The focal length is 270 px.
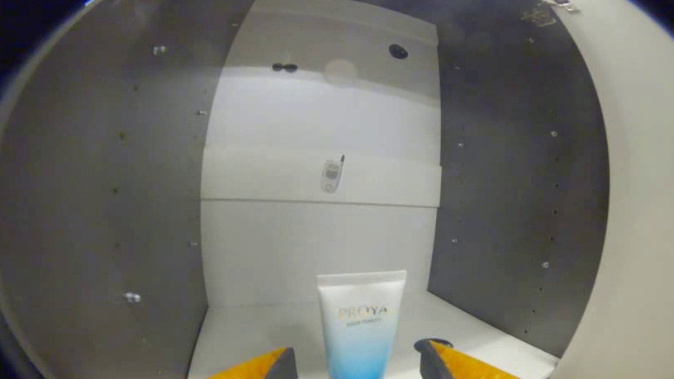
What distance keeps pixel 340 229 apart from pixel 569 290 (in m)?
0.313

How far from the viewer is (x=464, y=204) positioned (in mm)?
365

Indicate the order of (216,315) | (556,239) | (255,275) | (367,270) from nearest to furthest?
(556,239) < (216,315) < (255,275) < (367,270)

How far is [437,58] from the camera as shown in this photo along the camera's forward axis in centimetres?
44.6

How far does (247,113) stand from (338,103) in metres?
0.135

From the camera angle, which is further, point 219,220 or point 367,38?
point 367,38

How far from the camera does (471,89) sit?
360mm

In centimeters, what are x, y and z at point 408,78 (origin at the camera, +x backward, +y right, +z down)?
(-42.6, 12.2, -23.3)

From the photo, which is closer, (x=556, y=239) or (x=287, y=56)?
(x=556, y=239)

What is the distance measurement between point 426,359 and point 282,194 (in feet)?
0.940

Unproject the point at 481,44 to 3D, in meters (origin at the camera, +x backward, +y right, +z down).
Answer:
(-0.329, 0.226, -0.289)

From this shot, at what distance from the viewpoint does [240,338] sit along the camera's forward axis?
240 mm

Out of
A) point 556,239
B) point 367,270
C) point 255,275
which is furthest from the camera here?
point 367,270

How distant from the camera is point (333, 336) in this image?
128 mm

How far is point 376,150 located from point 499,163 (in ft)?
0.597

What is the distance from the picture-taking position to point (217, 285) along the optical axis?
1.049 feet

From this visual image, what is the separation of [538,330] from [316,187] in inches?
14.21

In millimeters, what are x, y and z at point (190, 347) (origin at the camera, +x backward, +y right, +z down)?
(-191, -155, 171)

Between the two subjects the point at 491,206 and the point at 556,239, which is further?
the point at 491,206

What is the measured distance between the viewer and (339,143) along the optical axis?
1.250 ft

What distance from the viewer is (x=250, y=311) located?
12.36 inches

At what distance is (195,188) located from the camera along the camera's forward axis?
292mm

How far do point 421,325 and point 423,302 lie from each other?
0.083 metres
